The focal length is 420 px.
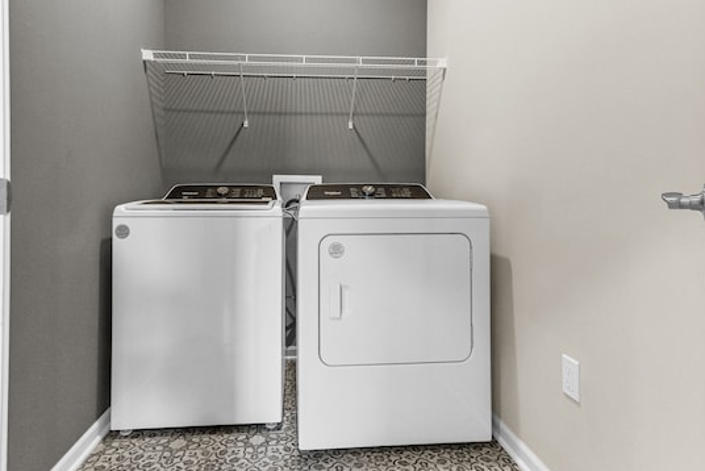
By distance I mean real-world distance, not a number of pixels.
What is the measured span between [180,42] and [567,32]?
2006 mm

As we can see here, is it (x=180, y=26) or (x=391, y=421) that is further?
(x=180, y=26)

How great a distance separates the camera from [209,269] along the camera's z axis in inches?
66.1

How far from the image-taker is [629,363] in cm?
109

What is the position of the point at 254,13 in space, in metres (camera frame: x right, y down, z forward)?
(-0.57, -1.28, 2.39)

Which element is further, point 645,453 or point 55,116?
point 55,116

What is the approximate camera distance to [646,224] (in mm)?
1025

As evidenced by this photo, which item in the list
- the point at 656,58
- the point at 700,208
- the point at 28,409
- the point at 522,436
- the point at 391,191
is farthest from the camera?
the point at 391,191

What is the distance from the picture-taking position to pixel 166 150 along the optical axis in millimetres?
2386

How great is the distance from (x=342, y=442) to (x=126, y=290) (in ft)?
3.32

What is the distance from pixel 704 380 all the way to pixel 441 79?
72.3 inches

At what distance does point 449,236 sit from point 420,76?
53.3 inches

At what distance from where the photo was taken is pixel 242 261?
1704mm

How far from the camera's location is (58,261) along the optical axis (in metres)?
1.35

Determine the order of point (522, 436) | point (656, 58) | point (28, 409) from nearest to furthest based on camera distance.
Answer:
1. point (656, 58)
2. point (28, 409)
3. point (522, 436)

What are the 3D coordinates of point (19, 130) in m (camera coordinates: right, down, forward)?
(-0.95, -0.30, 1.15)

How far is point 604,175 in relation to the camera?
45.5 inches

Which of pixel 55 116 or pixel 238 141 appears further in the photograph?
pixel 238 141

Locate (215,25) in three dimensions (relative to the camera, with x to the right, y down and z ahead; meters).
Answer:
(-0.79, -1.21, 2.37)

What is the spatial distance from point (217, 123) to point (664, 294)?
2195mm

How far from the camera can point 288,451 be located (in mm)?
1606

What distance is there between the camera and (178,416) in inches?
66.1

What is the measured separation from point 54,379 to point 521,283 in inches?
64.0
